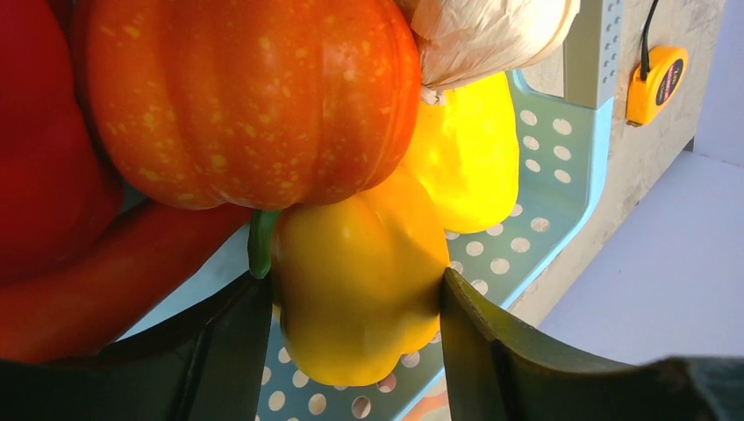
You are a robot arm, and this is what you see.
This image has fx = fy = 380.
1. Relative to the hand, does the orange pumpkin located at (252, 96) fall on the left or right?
left
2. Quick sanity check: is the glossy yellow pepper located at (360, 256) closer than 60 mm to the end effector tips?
yes
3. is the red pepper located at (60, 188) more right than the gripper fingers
no
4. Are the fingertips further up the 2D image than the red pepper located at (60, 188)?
no
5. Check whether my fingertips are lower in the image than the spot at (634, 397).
no
